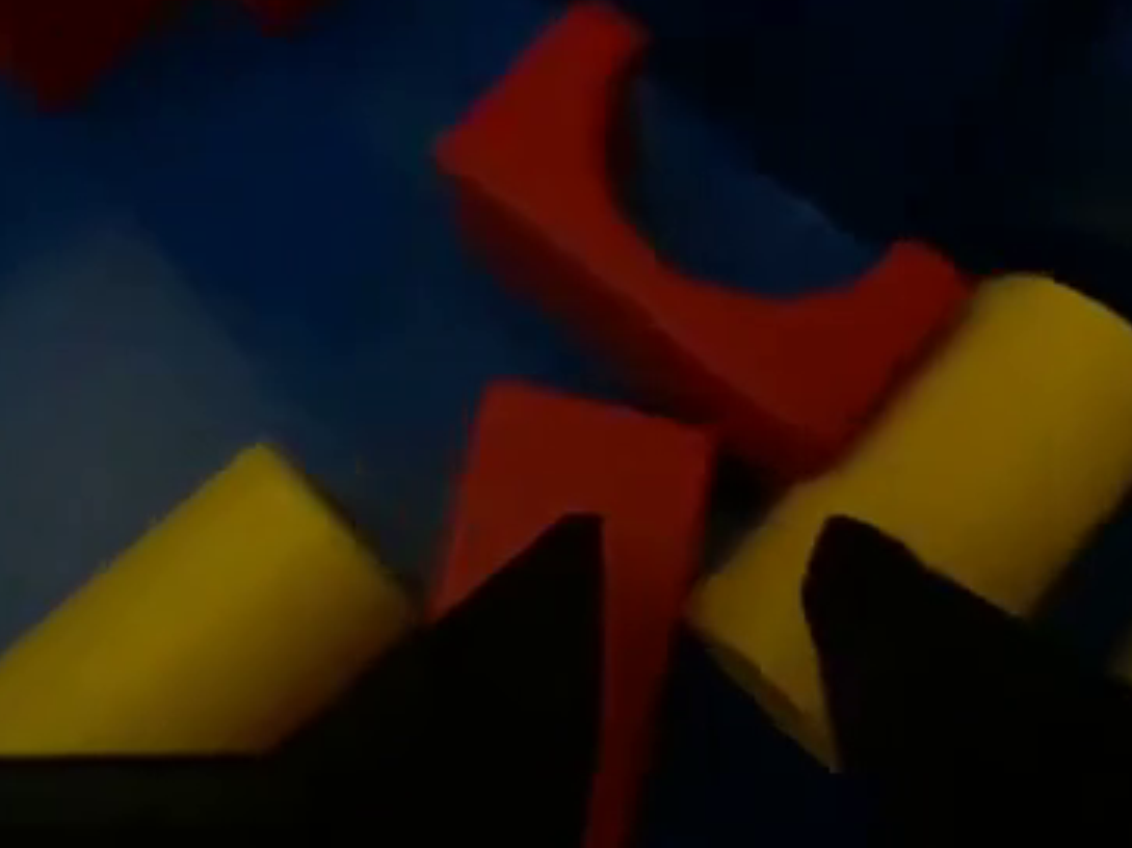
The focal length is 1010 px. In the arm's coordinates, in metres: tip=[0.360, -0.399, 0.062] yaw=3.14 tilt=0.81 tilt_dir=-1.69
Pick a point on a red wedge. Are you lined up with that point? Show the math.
Red wedge: at (600, 487)
Spot straight below the gripper: (714, 561)
Gap right in the picture ≈ -0.013 m
Gap up in the picture ≈ 0.007 m
Picture right, in the arm's axes = (cos(yaw), sin(yaw)) = (cos(3.14), sin(3.14)) = (-1.000, 0.002)
Picture up, in the arm's axes = (-sin(yaw), cos(yaw)) = (-0.002, -1.000)
Move = gap right × picture right + gap up × picture up = -0.013 × (-1.000, 0.002) + 0.007 × (-0.002, -1.000) = (0.013, -0.007) m
Target = tip + move = (0.360, -0.399) + (0.013, -0.007) = (0.373, -0.406) m
Length of the move = √(0.013² + (-0.007)²) = 0.015 m
Lined up (within 0.02 m)? 0.015 < 0.02, so yes
